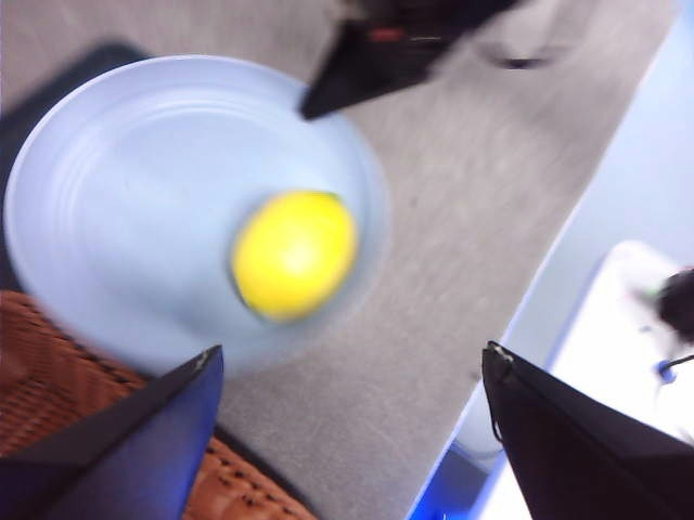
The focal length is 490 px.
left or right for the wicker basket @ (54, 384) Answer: left
